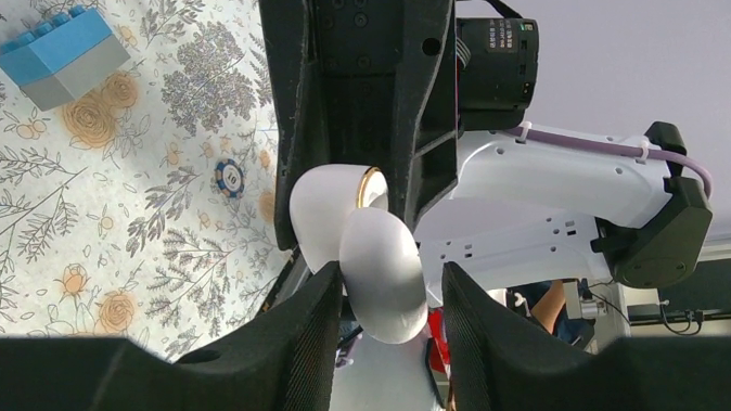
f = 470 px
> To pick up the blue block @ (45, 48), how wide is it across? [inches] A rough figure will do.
Maybe 1 inch.
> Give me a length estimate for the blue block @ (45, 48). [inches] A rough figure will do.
around 3 inches
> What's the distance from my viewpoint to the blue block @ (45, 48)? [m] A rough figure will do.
That's 0.28 meters.
